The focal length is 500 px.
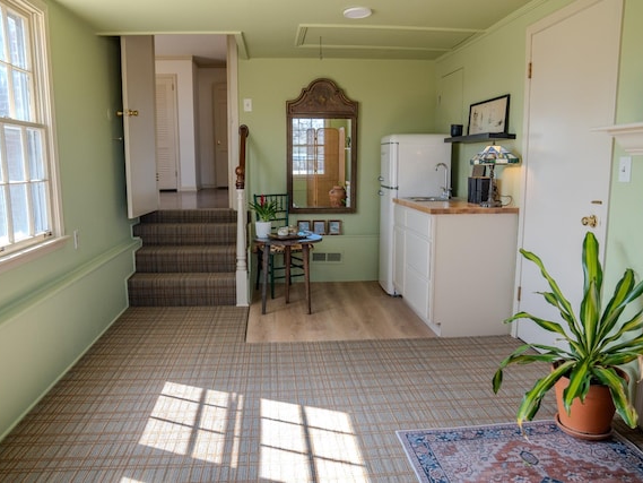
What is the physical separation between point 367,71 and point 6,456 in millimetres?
4345

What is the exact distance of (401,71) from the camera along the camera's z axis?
510 cm

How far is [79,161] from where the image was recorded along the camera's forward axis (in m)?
3.39

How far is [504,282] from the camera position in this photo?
11.9ft

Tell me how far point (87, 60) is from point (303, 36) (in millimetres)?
1652

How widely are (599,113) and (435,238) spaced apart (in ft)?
4.13

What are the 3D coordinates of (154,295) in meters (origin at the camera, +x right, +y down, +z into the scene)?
(-1.45, 0.47, 4.30)

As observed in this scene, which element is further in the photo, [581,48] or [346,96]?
[346,96]

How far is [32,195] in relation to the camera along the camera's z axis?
2794 mm

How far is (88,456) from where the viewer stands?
213 centimetres

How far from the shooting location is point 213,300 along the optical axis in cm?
435

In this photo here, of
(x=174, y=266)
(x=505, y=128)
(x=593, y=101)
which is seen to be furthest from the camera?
(x=174, y=266)

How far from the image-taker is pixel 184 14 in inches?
130

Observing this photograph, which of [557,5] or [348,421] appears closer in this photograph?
[348,421]

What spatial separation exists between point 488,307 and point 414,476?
188cm

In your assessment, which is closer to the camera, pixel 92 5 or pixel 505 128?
pixel 92 5

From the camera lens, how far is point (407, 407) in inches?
102

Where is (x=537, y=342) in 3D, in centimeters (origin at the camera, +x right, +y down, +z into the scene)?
(142, 66, 334)

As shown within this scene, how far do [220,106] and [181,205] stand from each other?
129 inches

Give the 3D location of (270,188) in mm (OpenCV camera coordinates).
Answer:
(-523, -545, 5121)

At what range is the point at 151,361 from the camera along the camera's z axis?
124 inches

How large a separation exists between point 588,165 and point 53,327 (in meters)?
3.13

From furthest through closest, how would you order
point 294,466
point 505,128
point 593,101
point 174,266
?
point 174,266
point 505,128
point 593,101
point 294,466
